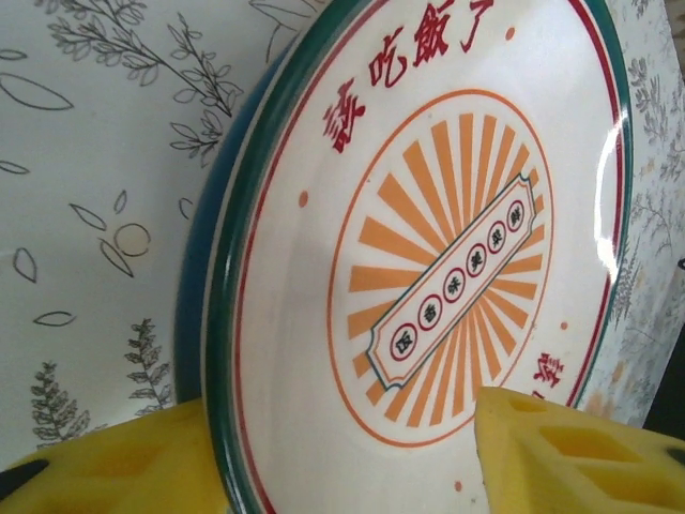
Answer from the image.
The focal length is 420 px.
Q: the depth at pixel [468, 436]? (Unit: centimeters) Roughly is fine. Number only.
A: 16
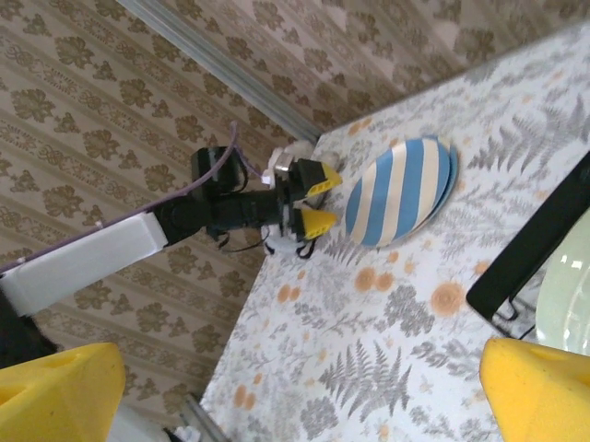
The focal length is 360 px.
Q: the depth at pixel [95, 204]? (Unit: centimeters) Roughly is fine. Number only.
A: 74
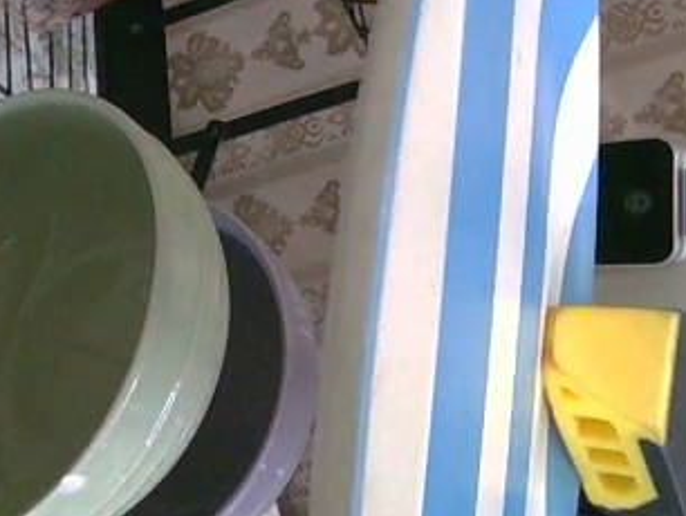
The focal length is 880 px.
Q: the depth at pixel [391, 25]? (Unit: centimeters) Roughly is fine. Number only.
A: 8
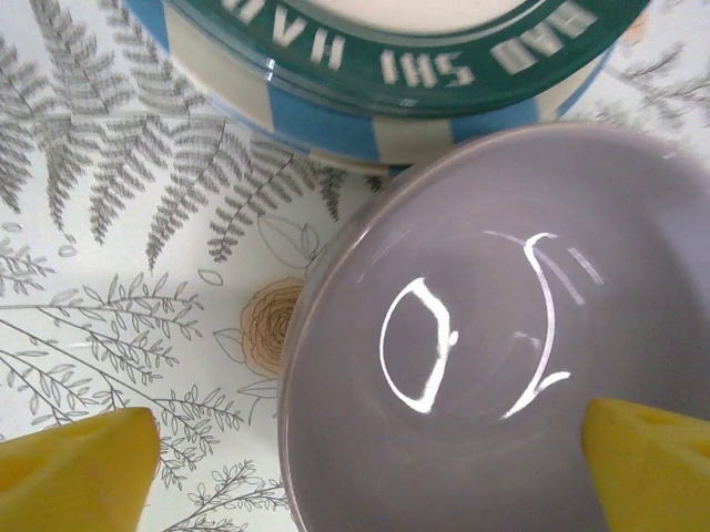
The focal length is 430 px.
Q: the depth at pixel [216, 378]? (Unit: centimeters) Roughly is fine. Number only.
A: 16
